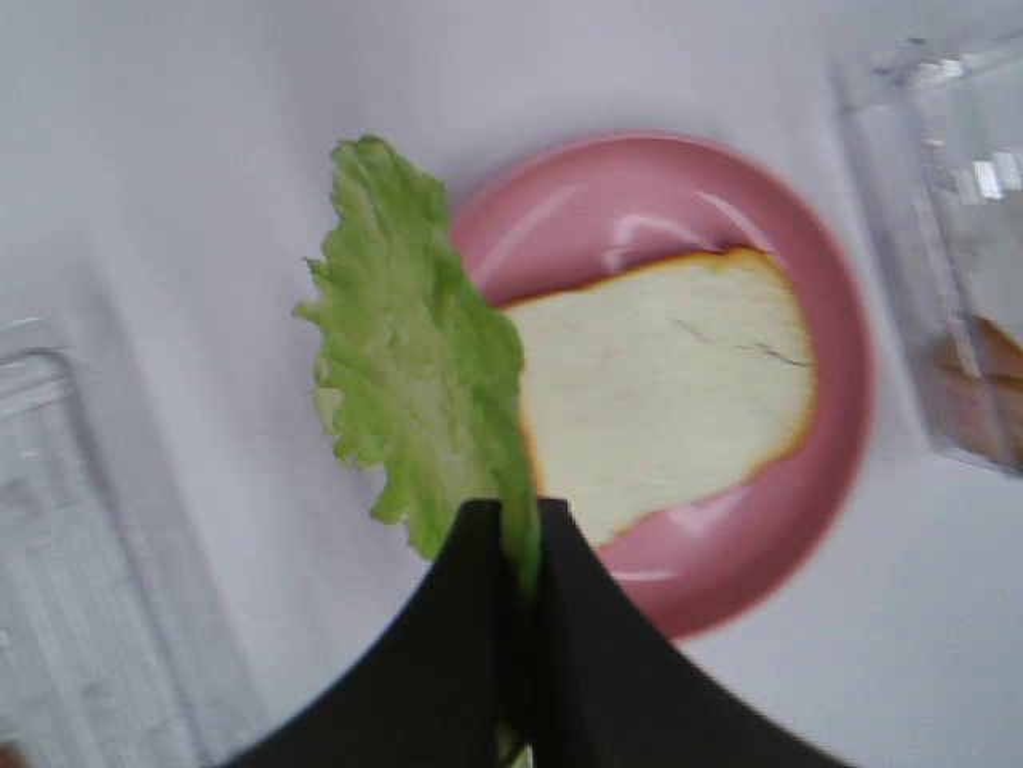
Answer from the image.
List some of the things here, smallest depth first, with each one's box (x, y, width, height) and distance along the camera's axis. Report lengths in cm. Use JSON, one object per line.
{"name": "clear plastic container", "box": [0, 253, 265, 515], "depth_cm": 29.3}
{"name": "white bread slice", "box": [507, 248, 310, 298], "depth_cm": 31.8}
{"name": "pink plate", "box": [452, 133, 421, 505], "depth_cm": 33.4}
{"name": "clear plastic container", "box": [841, 27, 182, 447], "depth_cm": 38.0}

